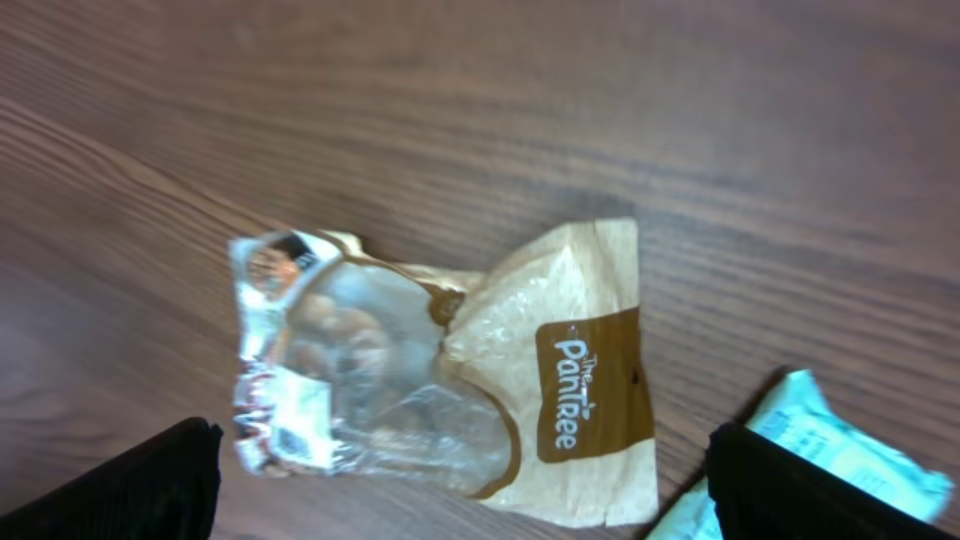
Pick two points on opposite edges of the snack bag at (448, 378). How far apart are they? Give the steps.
True size: about 21.4 cm
Opposite edges: (238, 386), (643, 371)
Size in the image = sqrt((643 - 238)^2 + (386 - 371)^2) = 405 px
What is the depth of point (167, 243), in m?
0.30
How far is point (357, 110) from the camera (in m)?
0.28
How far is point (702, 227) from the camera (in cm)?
24.7
